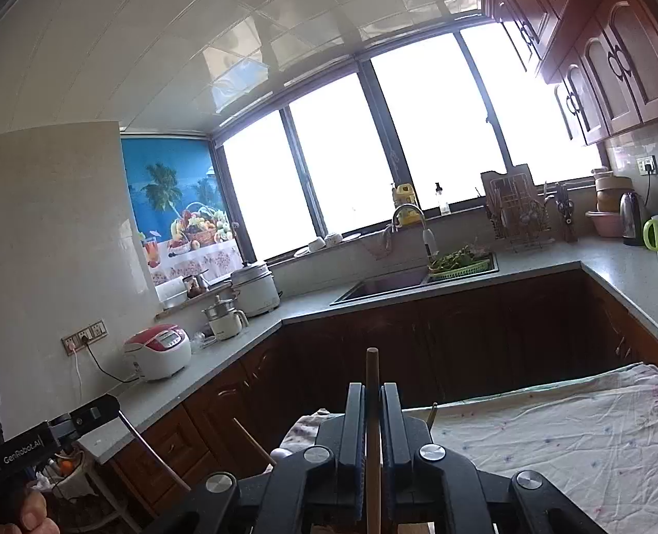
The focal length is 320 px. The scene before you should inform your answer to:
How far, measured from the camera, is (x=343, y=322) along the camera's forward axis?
1463 millimetres

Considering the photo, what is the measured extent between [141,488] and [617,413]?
1289 mm

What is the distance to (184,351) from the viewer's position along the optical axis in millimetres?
1286

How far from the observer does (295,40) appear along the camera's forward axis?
1.55 m

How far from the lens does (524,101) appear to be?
1475 millimetres

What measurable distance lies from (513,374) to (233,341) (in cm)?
131.4

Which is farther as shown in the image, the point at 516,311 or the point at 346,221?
the point at 346,221

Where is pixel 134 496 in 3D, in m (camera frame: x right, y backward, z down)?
(-0.691, -0.703, 0.715)

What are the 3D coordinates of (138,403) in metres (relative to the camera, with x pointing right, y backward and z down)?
(-0.781, -1.023, 0.502)

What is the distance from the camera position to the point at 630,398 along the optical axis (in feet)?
1.03

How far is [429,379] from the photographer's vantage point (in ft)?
4.41

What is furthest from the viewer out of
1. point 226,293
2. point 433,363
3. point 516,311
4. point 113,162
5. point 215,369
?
point 226,293

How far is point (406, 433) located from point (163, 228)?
2.13m

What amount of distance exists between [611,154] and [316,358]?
6.904 ft

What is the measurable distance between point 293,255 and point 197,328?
83.2 cm

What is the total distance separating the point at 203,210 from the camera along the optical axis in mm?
2227

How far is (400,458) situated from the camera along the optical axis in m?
0.07

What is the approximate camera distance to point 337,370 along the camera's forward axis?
1.55 metres

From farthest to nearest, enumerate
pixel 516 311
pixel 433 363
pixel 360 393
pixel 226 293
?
pixel 226 293, pixel 433 363, pixel 516 311, pixel 360 393

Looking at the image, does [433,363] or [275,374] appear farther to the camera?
[275,374]

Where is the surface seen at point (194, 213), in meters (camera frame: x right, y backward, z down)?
(-0.979, -2.147, -0.409)

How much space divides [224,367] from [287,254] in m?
1.24

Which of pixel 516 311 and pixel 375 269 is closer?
pixel 516 311
